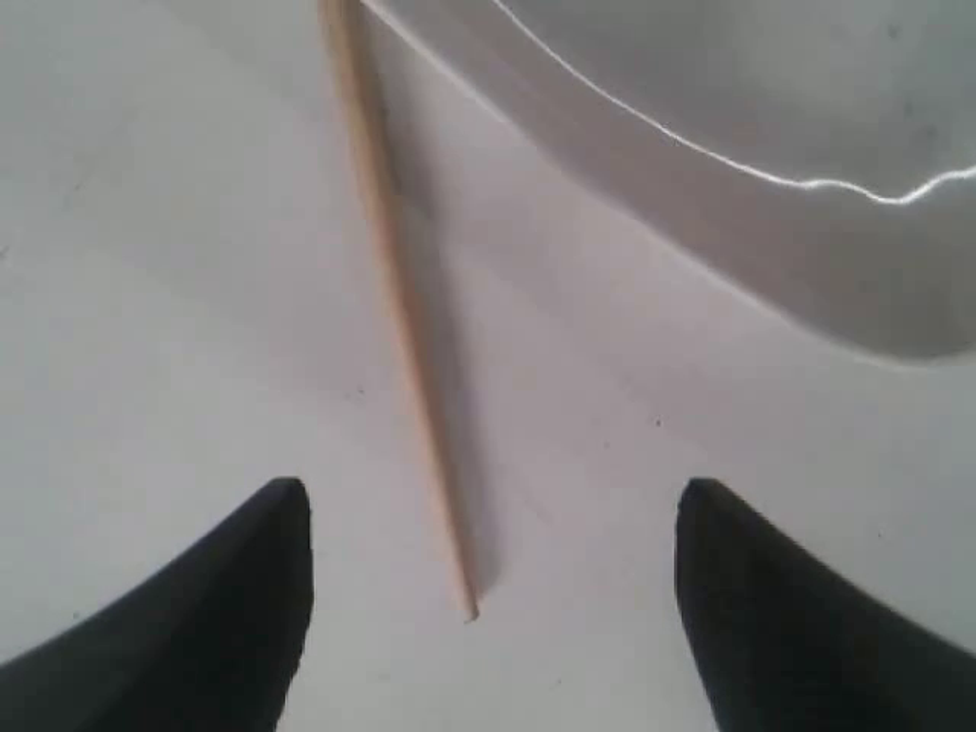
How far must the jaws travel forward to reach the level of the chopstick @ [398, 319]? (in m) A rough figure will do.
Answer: Around 0.05 meters to go.
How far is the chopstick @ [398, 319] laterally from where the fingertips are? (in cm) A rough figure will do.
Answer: 2 centimeters to the left to line up with the chopstick @ [398, 319].
